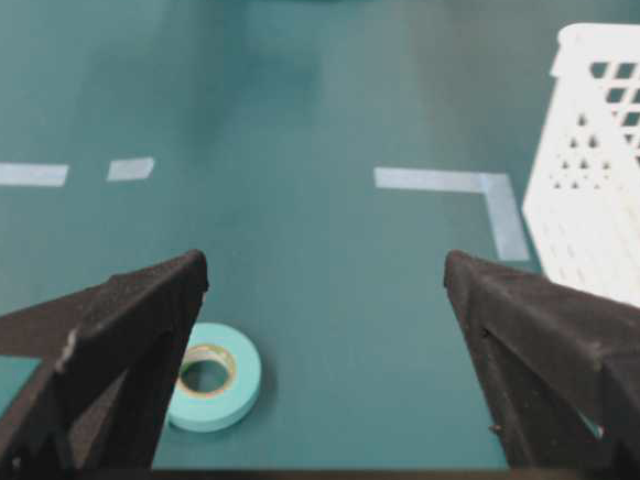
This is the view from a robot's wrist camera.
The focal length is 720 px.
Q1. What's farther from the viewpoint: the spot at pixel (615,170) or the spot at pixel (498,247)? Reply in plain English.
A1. Seen from the camera, of the spot at pixel (615,170) and the spot at pixel (498,247) the further one is the spot at pixel (498,247).

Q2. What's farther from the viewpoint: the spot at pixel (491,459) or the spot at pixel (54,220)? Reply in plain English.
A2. Seen from the camera, of the spot at pixel (491,459) and the spot at pixel (54,220) the further one is the spot at pixel (54,220).

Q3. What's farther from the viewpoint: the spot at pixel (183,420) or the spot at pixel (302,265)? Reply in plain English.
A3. Seen from the camera, of the spot at pixel (183,420) and the spot at pixel (302,265) the further one is the spot at pixel (302,265).

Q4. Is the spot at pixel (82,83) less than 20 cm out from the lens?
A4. no

